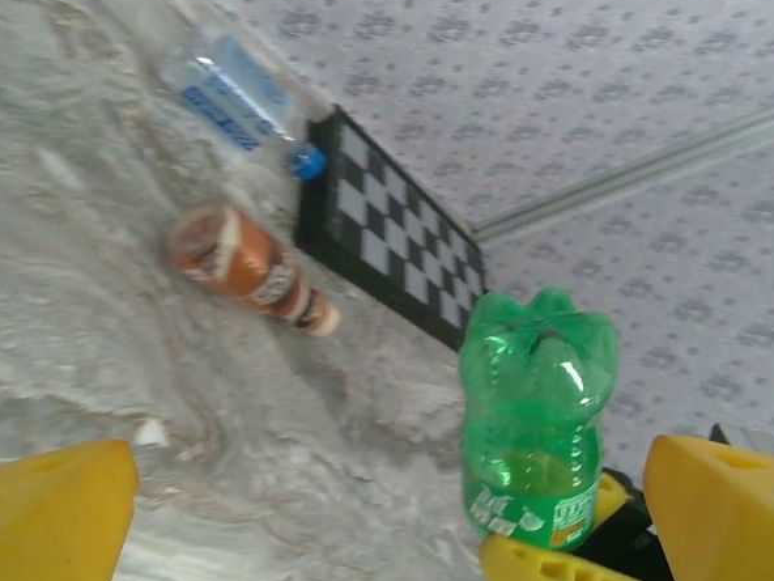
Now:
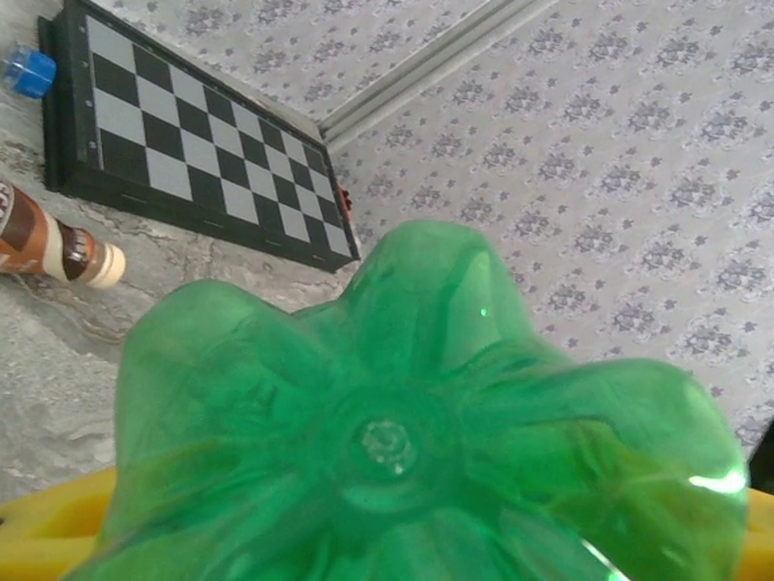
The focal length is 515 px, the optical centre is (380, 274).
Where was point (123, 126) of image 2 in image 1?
[353, 209]
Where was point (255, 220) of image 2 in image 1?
[424, 300]
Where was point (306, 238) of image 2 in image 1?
[456, 325]
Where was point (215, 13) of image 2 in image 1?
[419, 128]
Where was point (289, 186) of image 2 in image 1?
[450, 277]
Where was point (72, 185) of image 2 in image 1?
[312, 246]
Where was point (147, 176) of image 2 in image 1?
[360, 249]
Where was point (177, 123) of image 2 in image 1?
[386, 212]
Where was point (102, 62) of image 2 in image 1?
[345, 159]
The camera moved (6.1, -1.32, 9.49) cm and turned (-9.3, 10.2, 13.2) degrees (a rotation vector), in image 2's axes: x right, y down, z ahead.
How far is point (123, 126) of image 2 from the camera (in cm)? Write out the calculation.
In image 1: (353, 209)
Lens distortion: small
Corrected for the turn = (353, 209) rotated by (9.3, -10.2, -13.2) degrees = (232, 138)
Disparity in x = 232 - 123 = 109 px
Pixels from centre = 232 - 380 = -148 px
Depth = (focal length * move right - pixels from centre * move ahead) / disparity = (515 * 6.1 - (-148) * 9.49) / 109 = (3141.5 - (-1404.52)) / 109 = 4546.02 / 109 = 41.7 cm
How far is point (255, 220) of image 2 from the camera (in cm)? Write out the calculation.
In image 1: (424, 300)
Lens distortion: small
Corrected for the turn = (424, 300) rotated by (9.3, -10.2, -13.2) degrees = (328, 216)
Disparity in x = 328 - 255 = 73 px
Pixels from centre = 328 - 380 = -52 px
Depth = (focal length * move right - pixels from centre * move ahead) / disparity = (515 * 6.1 - (-52) * 9.49) / 73 = (3141.5 - (-493.48)) / 73 = 3634.98 / 73 = 49.8 cm
